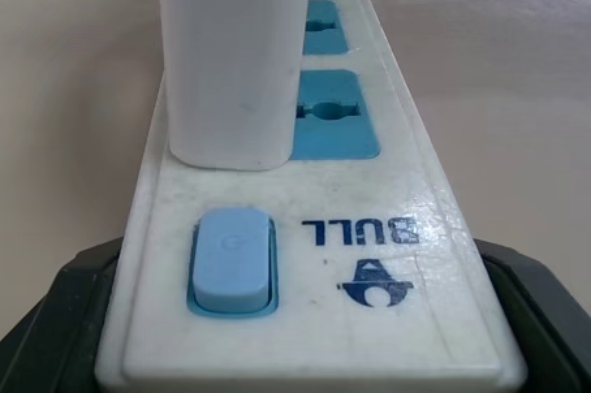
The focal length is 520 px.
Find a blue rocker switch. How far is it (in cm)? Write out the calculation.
Location: (233, 259)
Opposite edges: (192, 260), (272, 260)
Size in pixels = 272 - 192 = 80 px
True size ≈ 1.2 cm
Depth = focal length × true size / size in pixels = 520 × 1.2 / 80 = 7.8 cm
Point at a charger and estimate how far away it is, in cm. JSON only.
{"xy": [231, 31], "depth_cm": 7.4}
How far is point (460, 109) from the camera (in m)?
0.17
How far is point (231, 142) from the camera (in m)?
0.09
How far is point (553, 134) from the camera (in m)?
0.16
